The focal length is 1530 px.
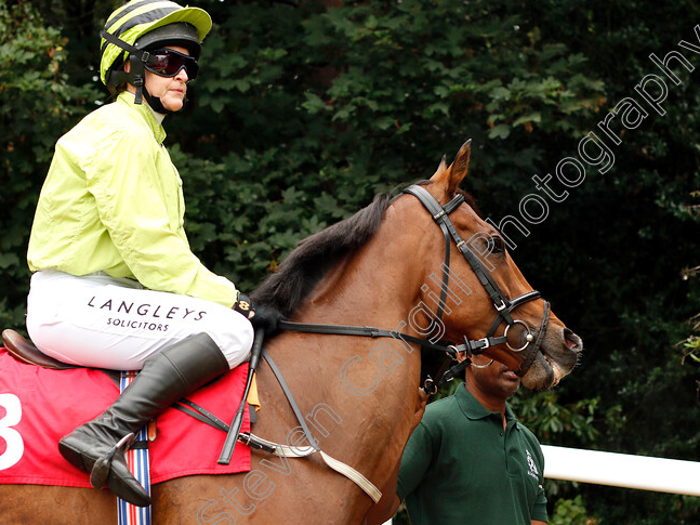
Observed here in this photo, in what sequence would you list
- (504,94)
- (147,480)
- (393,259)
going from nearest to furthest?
(147,480) < (393,259) < (504,94)

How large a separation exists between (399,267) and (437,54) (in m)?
6.67

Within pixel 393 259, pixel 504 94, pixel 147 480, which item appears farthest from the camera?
pixel 504 94

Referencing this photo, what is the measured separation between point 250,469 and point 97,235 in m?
0.95

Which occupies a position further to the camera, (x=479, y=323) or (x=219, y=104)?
(x=219, y=104)

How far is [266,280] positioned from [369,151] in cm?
647

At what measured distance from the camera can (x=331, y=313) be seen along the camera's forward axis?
564cm

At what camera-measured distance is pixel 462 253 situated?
226 inches

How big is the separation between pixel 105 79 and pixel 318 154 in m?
7.43

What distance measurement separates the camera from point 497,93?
11.7 meters

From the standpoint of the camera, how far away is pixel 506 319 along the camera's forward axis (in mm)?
5751

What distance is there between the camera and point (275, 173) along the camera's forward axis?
12.5 metres

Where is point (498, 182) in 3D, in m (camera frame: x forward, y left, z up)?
(12.46, -1.21, 0.65)

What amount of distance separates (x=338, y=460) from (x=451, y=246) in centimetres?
101

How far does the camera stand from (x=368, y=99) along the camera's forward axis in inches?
475

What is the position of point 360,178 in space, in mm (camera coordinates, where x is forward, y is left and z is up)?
(11947, -85, 659)

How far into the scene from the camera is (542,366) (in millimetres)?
5781

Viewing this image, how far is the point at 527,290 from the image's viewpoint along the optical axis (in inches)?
234

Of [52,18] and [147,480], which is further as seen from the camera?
[52,18]

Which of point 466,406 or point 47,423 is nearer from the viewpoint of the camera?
point 47,423

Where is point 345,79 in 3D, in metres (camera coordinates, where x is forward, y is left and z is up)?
(12.20, 0.03, 1.46)

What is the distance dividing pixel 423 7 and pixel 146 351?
800 cm

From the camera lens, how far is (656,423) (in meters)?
14.4
